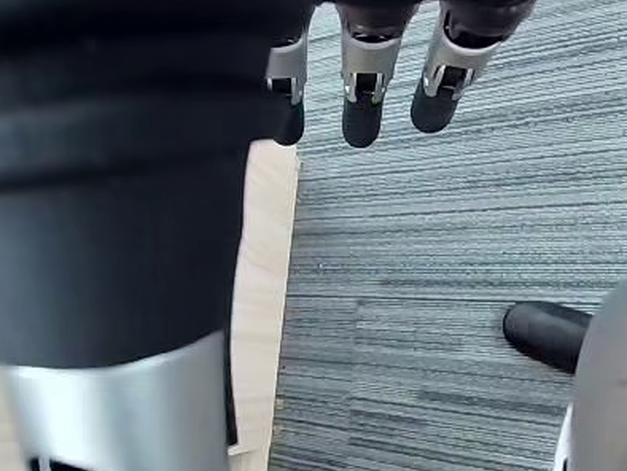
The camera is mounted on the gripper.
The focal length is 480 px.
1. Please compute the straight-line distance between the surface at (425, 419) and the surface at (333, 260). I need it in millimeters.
Estimated: 251mm.
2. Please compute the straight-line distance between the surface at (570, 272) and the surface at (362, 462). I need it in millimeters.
Estimated: 350mm.
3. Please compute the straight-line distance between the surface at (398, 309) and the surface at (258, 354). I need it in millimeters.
Estimated: 203mm.
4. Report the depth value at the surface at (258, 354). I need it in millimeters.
Estimated at 660mm.
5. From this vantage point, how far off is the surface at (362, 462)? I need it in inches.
About 24.5in.
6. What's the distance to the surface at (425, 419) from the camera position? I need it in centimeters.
Roughly 60.6cm.
